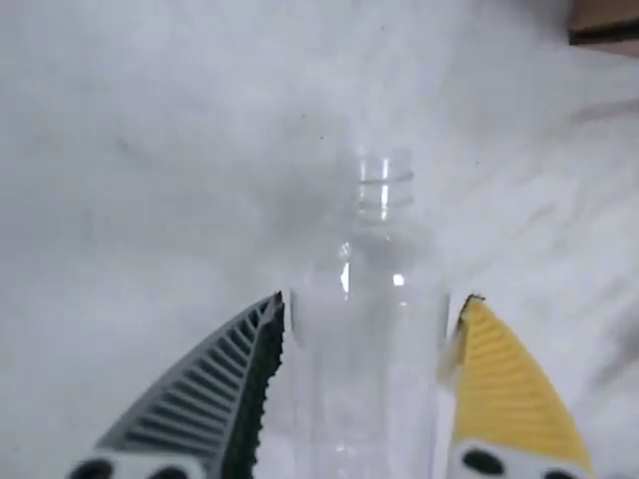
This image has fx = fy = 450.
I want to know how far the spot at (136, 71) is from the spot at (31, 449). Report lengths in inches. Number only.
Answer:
5.6
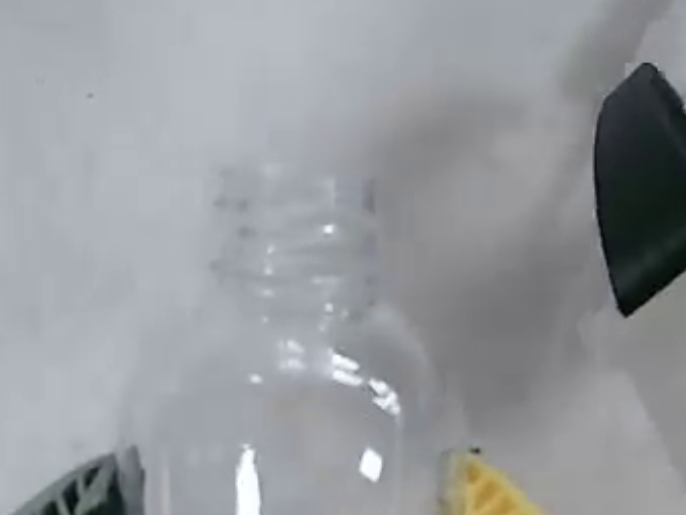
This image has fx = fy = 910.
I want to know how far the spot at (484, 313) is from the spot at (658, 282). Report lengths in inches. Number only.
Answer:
3.2
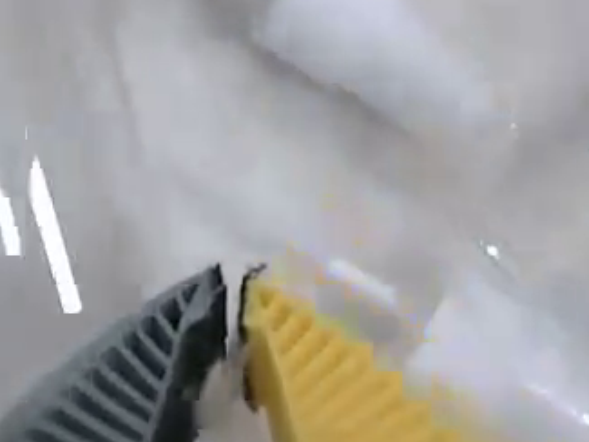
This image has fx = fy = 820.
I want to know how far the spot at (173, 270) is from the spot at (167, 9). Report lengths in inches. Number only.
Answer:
2.1
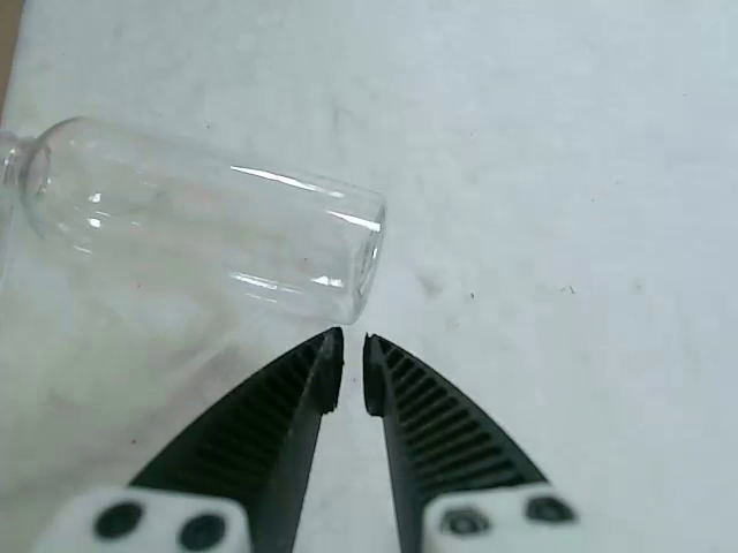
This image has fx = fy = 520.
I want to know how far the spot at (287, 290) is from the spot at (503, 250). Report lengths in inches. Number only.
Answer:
3.6
